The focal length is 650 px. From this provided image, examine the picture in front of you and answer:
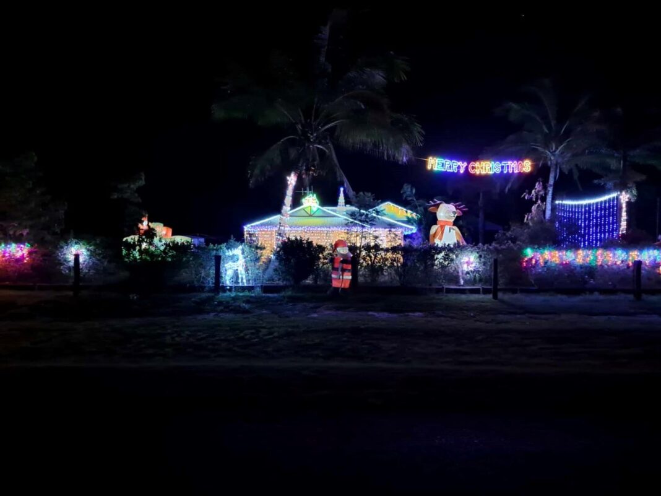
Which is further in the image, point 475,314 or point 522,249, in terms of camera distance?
point 522,249

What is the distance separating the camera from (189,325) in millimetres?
12297

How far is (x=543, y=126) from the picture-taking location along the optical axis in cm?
3369

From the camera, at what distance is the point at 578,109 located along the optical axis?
1296 inches

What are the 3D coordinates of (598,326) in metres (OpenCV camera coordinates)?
(5.07, 1.49, 12.30)

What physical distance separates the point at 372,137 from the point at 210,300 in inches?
371

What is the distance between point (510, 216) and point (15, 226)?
33890mm

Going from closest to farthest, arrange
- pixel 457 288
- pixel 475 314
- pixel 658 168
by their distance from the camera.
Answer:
pixel 475 314 → pixel 457 288 → pixel 658 168

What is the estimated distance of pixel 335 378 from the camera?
7.88 metres

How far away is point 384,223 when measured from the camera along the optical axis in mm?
27547

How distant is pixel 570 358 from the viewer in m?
9.20

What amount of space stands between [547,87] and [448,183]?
11458 mm

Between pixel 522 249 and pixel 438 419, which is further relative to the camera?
pixel 522 249

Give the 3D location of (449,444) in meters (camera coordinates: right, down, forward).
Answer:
(1.00, 1.66, 5.49)

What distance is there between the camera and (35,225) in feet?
81.0

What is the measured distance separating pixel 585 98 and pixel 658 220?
7.48 metres

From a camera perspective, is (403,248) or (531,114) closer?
(403,248)

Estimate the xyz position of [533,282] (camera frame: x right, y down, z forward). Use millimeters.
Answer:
(6381, 1091, 20469)

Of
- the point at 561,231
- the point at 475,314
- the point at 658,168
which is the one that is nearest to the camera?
the point at 475,314

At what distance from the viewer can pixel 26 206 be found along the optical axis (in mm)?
24469

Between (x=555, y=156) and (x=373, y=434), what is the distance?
31084 millimetres

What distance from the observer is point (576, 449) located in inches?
213

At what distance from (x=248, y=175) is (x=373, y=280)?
686cm
